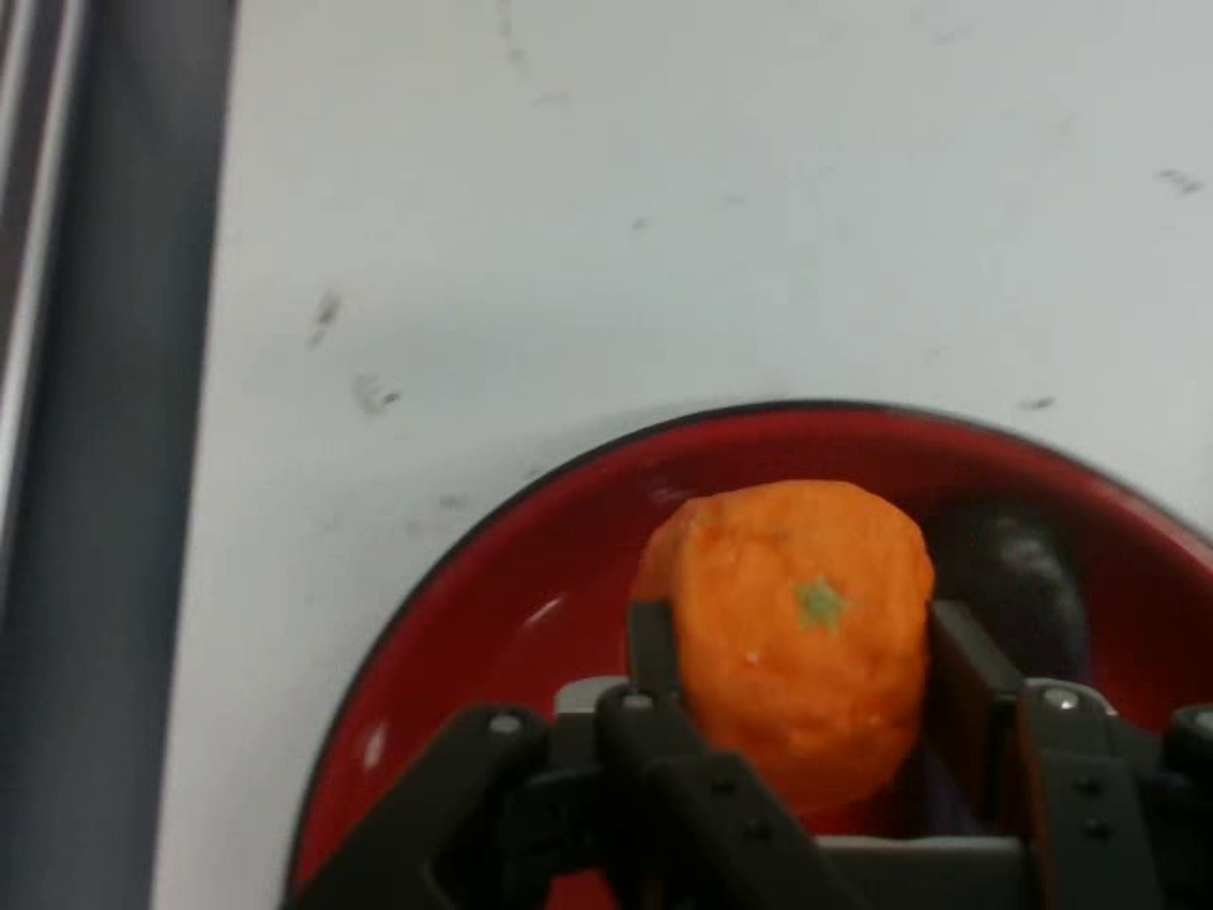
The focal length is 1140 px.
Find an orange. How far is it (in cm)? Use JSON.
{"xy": [793, 582], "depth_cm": 17.1}
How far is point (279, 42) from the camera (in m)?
0.419
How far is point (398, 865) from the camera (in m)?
0.106
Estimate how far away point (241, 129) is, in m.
0.409
